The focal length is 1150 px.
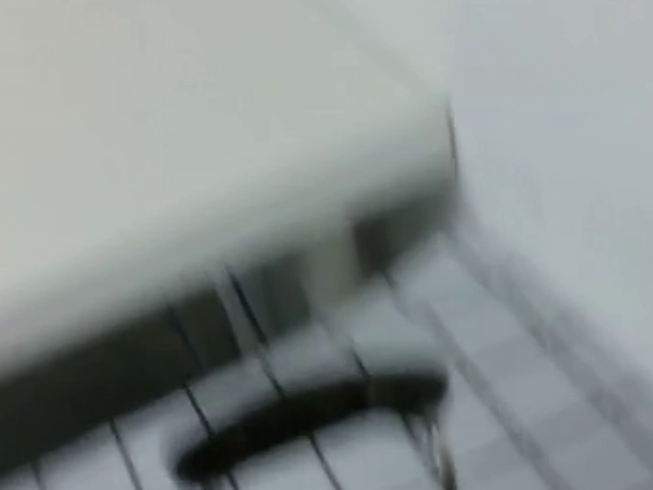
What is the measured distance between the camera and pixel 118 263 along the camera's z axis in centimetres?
55.9

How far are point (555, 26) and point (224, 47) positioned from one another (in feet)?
0.856

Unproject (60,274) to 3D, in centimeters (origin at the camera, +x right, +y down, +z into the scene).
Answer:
(-12.9, 1.4, 55.6)

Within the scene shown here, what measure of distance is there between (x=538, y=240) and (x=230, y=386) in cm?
16.7

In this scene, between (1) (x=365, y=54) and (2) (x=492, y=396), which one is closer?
(2) (x=492, y=396)

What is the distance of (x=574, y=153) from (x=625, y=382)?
0.335 feet

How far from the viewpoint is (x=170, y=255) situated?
57.1cm

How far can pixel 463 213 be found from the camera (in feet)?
2.116

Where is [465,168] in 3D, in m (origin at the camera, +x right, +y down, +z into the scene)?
(0.073, -0.040, 0.620)

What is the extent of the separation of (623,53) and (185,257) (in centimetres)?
23.3

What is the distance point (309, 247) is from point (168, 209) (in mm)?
92

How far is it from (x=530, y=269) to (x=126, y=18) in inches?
12.46

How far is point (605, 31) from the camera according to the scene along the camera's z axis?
46.0 cm

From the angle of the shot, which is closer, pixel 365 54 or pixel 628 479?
pixel 628 479

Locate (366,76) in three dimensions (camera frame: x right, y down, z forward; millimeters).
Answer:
(22, -94, 655)

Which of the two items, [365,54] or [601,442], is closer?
[601,442]

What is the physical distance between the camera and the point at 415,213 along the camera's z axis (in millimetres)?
667

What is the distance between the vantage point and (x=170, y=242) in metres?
0.569

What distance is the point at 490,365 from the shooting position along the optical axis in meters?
0.529

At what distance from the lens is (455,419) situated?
0.507 m

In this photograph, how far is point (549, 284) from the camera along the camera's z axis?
57.3 cm
